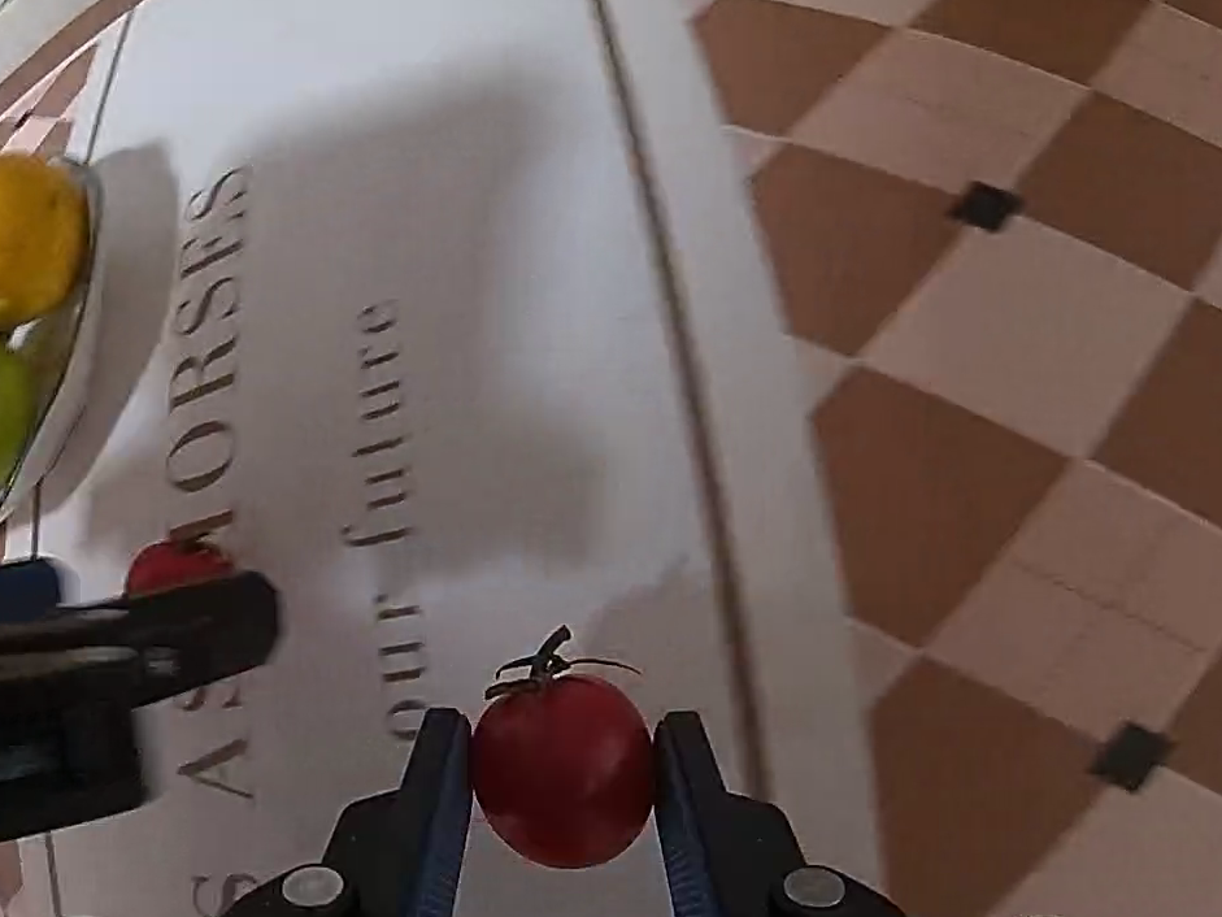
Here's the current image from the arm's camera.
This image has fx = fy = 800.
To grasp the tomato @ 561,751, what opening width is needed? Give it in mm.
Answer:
27 millimeters.
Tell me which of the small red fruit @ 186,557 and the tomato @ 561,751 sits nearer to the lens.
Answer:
The tomato.
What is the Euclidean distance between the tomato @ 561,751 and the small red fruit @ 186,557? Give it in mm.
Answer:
122 millimeters.
